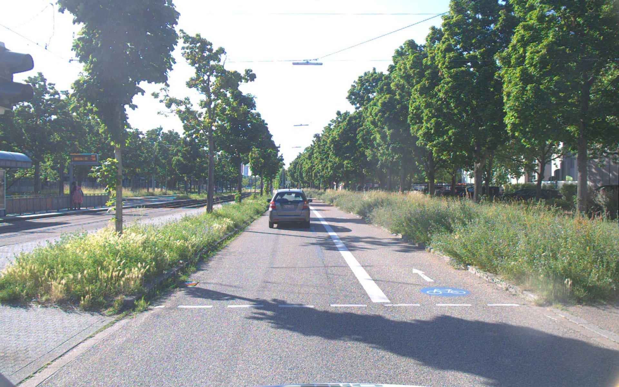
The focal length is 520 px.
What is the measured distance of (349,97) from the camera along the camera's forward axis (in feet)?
218

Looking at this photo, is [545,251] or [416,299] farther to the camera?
[545,251]

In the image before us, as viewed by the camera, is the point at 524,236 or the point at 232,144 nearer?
the point at 524,236

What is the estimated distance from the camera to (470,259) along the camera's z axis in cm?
990

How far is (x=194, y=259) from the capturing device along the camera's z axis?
1095 centimetres

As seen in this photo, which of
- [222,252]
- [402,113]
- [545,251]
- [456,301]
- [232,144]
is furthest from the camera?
[402,113]

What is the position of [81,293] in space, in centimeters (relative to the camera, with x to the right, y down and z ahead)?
(-318, 135, 712)

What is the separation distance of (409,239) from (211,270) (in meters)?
6.96

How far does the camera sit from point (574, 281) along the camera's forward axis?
291 inches

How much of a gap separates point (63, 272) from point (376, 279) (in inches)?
195

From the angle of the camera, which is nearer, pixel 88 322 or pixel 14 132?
pixel 88 322

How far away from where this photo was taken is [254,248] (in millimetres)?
13935

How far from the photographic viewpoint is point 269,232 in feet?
61.8

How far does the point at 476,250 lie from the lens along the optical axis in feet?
31.3

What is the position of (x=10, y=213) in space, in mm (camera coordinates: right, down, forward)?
(-15214, 1105, 26014)

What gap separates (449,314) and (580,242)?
9.77 ft

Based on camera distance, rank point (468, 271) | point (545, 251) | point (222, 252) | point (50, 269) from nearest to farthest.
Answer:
point (50, 269) < point (545, 251) < point (468, 271) < point (222, 252)

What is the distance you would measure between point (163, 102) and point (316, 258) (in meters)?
11.0

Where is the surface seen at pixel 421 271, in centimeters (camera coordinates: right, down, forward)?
(202, 146, 987)

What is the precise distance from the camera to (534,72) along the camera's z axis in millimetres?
19769

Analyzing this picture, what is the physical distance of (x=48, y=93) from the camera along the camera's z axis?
57903mm

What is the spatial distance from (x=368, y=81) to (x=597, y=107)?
48033 millimetres

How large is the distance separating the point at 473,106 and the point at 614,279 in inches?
971
